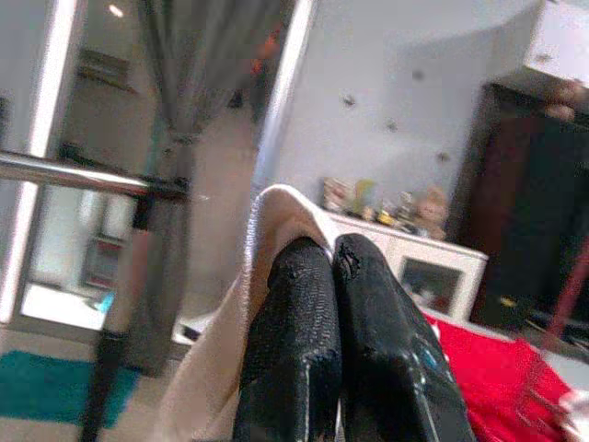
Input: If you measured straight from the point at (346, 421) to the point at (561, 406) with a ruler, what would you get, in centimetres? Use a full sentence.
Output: In the real scene, the point at (346, 421) and the point at (561, 406) are separated by 63.7 cm, point to point.
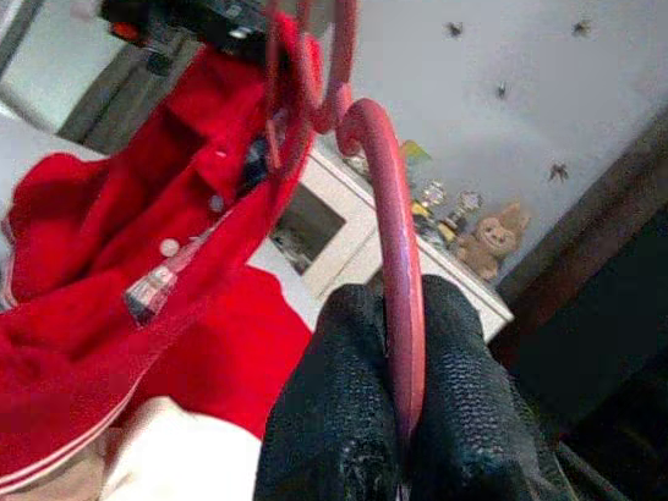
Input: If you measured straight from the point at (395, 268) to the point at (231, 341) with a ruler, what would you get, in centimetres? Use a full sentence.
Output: In the real scene, the point at (395, 268) and the point at (231, 341) are separated by 52.3 cm, point to point.
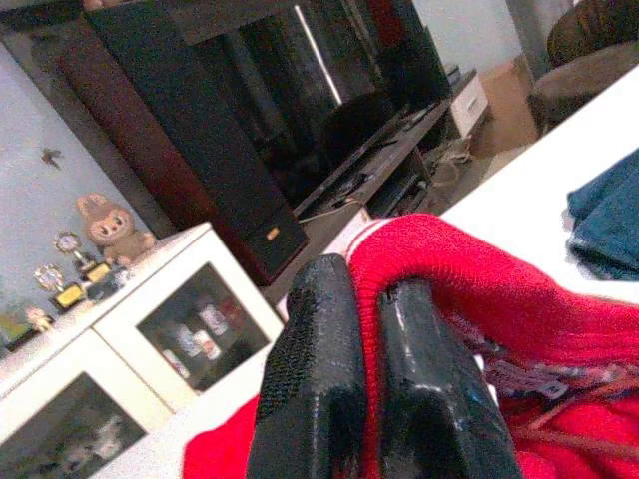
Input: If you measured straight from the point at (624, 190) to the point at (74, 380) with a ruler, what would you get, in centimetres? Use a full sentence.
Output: In the real scene, the point at (624, 190) and the point at (74, 380) are separated by 98.2 cm, point to point.
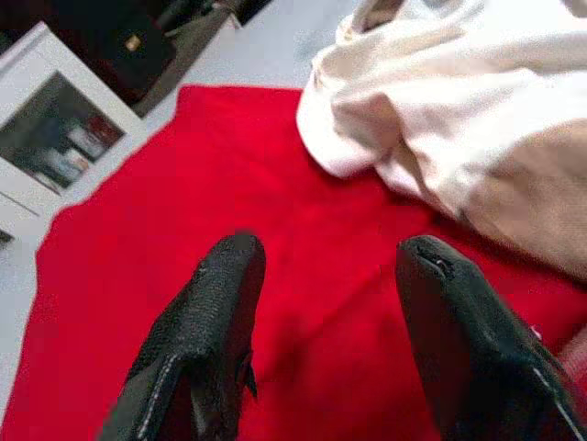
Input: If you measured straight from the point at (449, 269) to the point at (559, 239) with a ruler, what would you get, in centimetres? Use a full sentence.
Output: In the real scene, the point at (449, 269) and the point at (559, 239) are separated by 9.4 cm, point to point.
